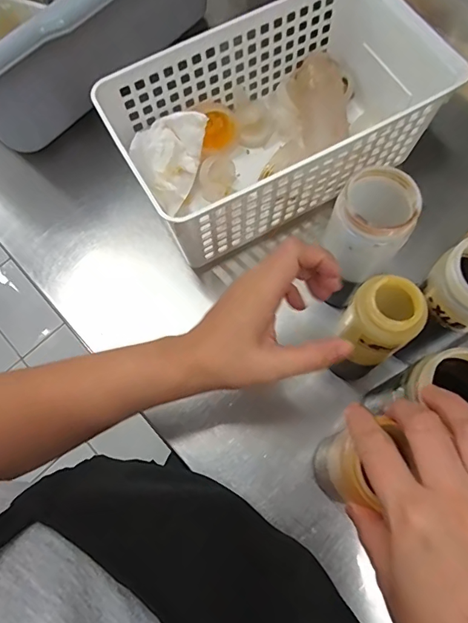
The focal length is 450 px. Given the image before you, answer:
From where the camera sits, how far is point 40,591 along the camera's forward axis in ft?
0.487

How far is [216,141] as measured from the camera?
19.67 inches

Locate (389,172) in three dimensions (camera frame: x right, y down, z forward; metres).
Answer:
(0.112, -0.101, 0.323)

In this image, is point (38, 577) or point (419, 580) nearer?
point (38, 577)

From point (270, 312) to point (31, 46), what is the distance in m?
0.318

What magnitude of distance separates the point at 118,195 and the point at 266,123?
0.181 metres

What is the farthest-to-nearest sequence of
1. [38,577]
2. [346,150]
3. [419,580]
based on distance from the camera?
1. [346,150]
2. [419,580]
3. [38,577]

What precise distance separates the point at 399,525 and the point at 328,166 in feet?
0.971

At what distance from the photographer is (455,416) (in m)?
0.217

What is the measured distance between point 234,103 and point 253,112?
0.032m

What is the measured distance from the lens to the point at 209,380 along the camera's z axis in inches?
11.67

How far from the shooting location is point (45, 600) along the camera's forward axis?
0.482ft

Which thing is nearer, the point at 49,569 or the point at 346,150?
the point at 49,569

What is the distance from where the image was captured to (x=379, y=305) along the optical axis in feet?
0.957

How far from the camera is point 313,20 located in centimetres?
45.4

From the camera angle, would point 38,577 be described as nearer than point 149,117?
Yes

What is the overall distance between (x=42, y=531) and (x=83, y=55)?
454 millimetres

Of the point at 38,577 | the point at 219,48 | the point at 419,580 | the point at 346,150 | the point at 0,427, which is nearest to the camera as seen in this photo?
the point at 38,577

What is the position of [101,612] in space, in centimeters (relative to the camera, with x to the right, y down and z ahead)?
(-4.5, 10.2, 15.5)

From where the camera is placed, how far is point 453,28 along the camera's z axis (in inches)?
25.17

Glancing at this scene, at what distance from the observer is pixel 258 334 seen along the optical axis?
0.289 metres

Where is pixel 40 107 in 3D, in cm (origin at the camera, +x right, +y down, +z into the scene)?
(-20.3, -21.5, 46.9)

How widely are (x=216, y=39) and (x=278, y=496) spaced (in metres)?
0.417
